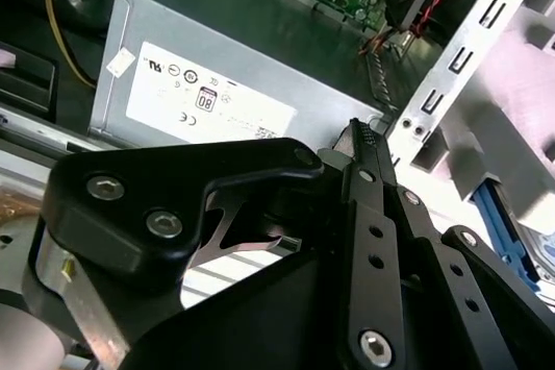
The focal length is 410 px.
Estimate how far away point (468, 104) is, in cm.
36.5
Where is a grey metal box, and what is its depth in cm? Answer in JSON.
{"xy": [213, 57], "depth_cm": 19.4}
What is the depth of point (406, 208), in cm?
12.0
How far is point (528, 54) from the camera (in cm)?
33.9
